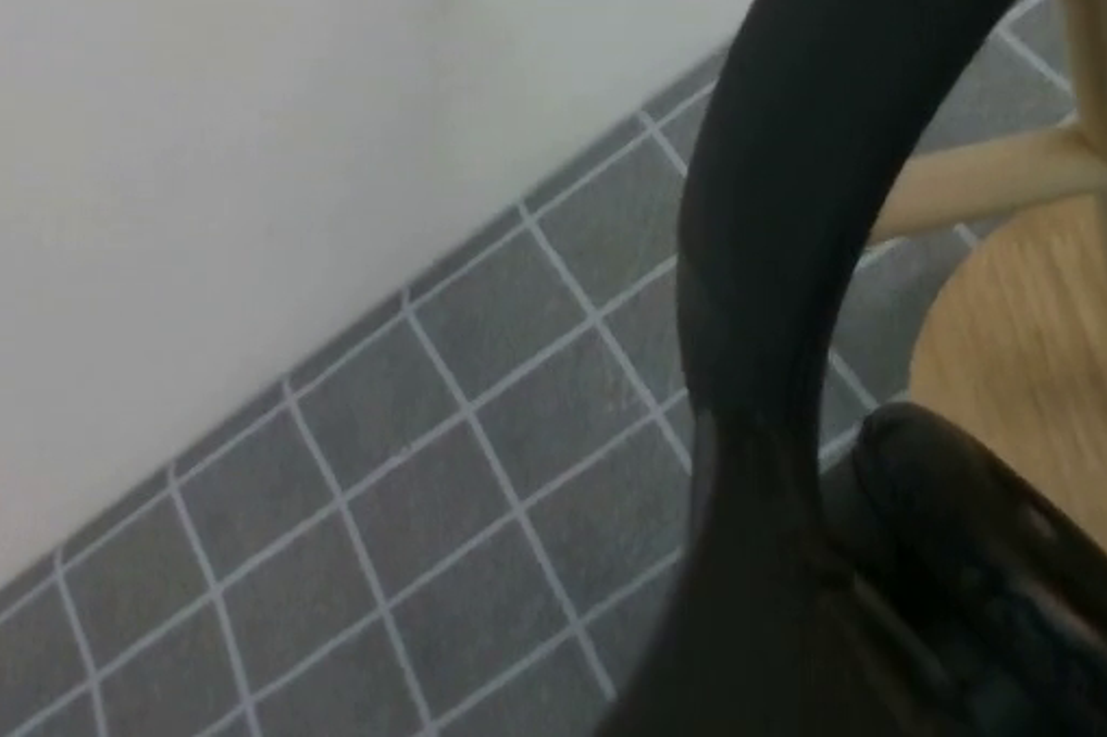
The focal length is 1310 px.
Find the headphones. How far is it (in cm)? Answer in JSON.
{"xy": [901, 594], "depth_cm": 20.7}
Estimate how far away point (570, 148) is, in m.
0.433
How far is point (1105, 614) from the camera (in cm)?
19.4
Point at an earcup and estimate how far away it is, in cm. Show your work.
Location: (1042, 633)
Edge pixels: (930, 651), (1083, 536)
Size in pixels = √((1083 − 930)² + (651 − 536)²) = 191 px
Physical size ≈ 3.0 cm
Depth = focal length × physical size ÷ size in pixels = 1310 × 3.0 ÷ 191 = 20.6 cm
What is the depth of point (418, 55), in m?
0.387
